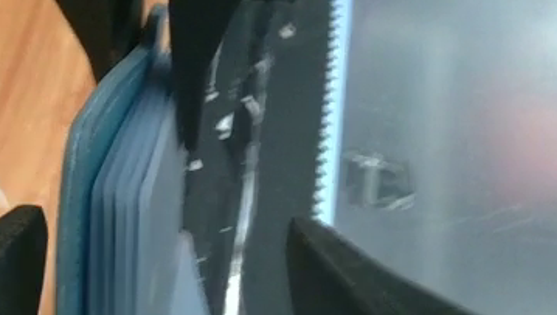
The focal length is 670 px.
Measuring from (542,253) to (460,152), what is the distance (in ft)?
0.32

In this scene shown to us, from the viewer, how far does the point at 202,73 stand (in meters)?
0.14

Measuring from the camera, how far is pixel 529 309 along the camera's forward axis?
54.5 cm

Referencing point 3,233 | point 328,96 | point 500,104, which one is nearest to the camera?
point 3,233

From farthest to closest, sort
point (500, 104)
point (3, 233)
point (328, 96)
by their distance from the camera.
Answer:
point (500, 104)
point (328, 96)
point (3, 233)

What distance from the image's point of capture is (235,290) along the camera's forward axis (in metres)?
0.47

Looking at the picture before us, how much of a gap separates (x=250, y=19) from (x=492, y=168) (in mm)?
234

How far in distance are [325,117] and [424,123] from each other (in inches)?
3.44

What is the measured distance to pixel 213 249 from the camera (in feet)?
1.58

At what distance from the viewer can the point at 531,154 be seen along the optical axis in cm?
60.6

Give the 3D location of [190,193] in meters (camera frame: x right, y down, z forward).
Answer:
(-0.067, 0.026, 0.496)

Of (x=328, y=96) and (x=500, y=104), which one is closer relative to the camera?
(x=328, y=96)

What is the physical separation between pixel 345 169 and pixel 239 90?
10.4cm

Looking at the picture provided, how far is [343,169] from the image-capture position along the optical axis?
0.54 meters

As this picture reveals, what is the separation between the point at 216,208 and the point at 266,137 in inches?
2.94

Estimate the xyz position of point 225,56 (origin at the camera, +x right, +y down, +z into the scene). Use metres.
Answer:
(-0.046, -0.083, 0.554)

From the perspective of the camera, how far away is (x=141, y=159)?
12.4 centimetres

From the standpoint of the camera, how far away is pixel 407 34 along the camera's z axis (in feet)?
2.04

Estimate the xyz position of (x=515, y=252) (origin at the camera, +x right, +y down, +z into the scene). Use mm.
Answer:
(180, 73, 562)

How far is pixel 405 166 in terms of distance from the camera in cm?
56.3

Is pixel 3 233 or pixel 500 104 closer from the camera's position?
pixel 3 233

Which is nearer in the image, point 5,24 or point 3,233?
point 3,233

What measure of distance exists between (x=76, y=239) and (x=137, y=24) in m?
0.05
